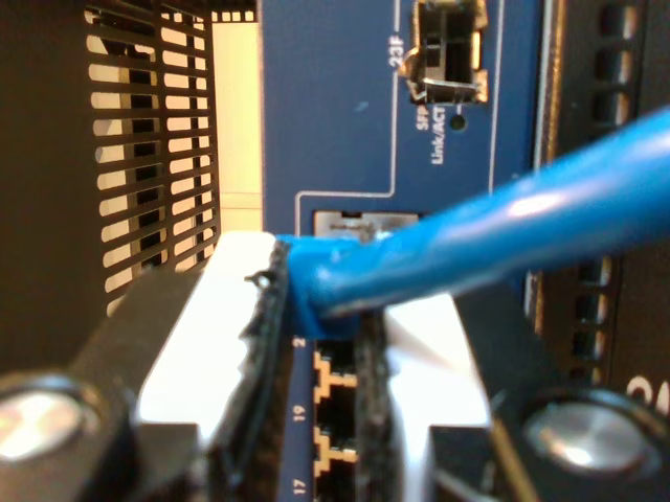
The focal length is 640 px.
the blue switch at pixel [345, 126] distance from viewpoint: 4.4 inches.
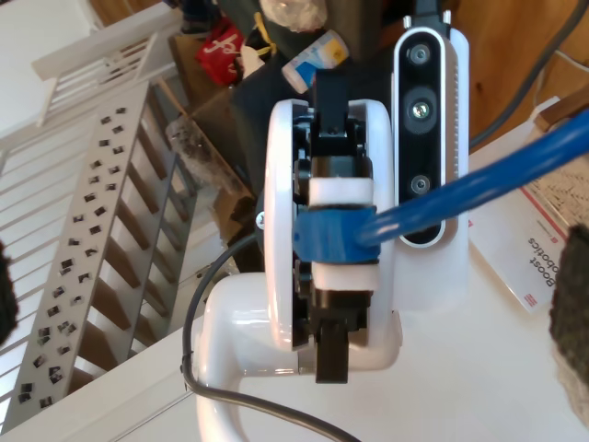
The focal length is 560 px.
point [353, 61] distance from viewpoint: 84.3 inches.
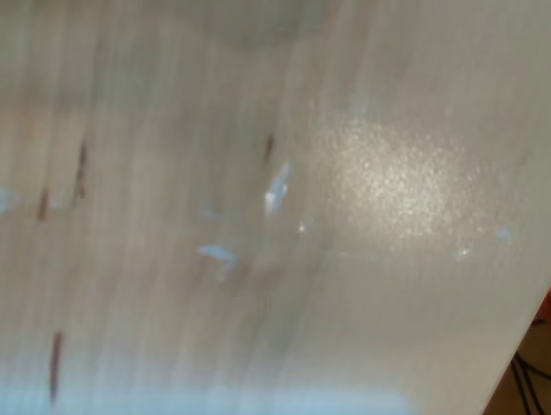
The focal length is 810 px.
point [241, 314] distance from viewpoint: 6.2 inches.
